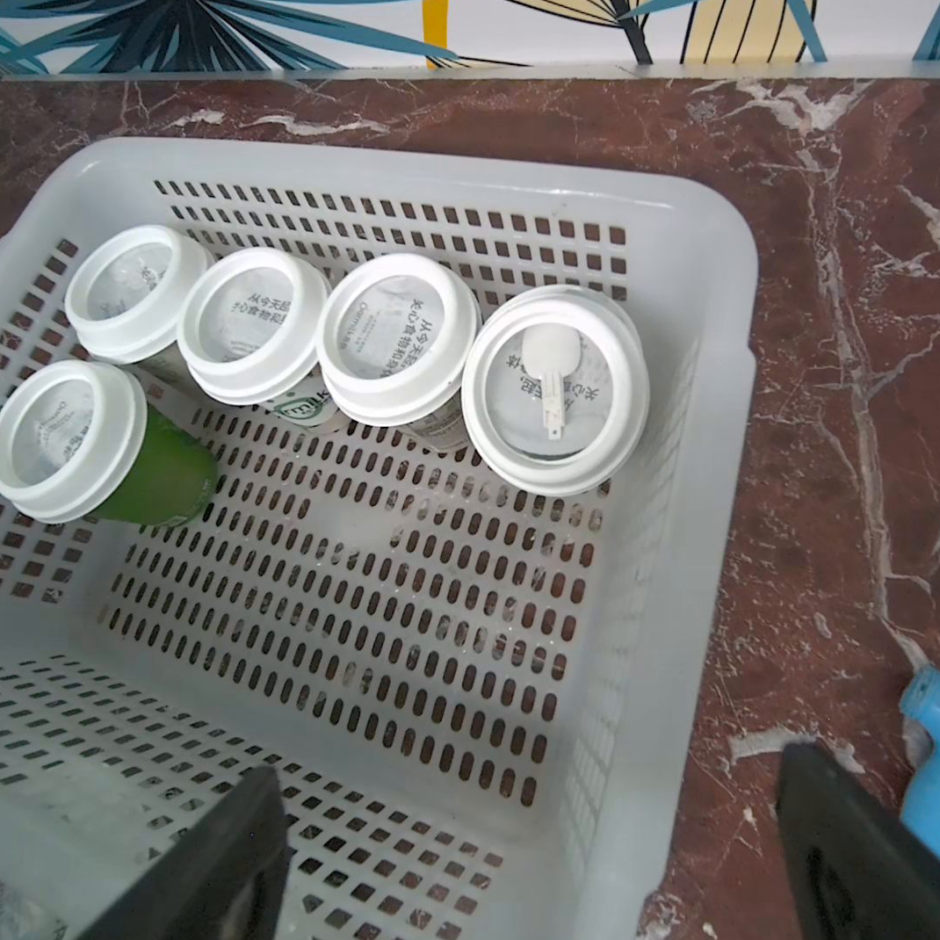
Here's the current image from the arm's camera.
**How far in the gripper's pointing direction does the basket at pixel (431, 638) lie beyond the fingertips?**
Something like 146 millimetres.

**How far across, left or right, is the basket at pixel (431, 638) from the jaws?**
Estimate: 48 millimetres left.

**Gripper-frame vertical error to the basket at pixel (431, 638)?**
It's 114 millimetres down.

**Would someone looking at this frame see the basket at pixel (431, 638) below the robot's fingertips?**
No.

